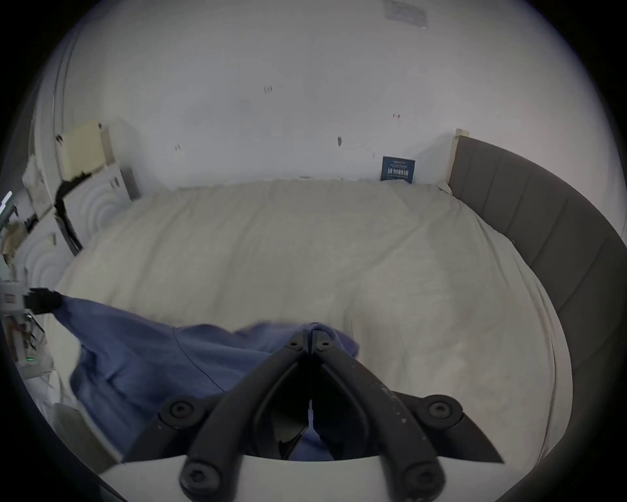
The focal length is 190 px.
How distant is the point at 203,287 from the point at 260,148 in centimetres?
80.3

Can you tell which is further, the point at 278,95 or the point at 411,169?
the point at 411,169

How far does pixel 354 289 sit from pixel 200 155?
1134mm

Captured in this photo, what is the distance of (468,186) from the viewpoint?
57.9 centimetres

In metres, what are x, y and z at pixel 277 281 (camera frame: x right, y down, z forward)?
(-0.071, 0.059, 0.351)

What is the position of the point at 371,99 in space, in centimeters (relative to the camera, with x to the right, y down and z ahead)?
(27.1, -71.0, 64.7)

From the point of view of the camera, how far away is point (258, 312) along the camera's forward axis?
0.300 metres

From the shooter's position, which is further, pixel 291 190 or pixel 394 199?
pixel 291 190

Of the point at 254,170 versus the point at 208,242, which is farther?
the point at 254,170

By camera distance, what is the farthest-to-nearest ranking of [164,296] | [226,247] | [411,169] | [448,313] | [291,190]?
[411,169], [291,190], [226,247], [164,296], [448,313]

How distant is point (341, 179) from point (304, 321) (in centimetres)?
81.9

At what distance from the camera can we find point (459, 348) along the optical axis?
21.5 centimetres

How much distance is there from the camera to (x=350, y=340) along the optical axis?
0.807 feet

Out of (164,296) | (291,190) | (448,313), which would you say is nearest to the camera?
(448,313)

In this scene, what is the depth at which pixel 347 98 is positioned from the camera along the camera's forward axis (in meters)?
0.662

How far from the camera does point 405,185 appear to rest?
77.5 centimetres

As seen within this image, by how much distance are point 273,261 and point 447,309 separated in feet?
1.199

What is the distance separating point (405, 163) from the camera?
0.821 meters

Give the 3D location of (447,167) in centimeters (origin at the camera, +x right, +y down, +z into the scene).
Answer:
(72.0, -45.2, 75.9)

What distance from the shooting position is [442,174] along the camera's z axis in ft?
2.676

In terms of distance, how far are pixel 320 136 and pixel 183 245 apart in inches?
30.04

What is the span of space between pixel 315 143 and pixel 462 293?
2.846ft

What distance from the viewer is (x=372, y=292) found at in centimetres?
32.1
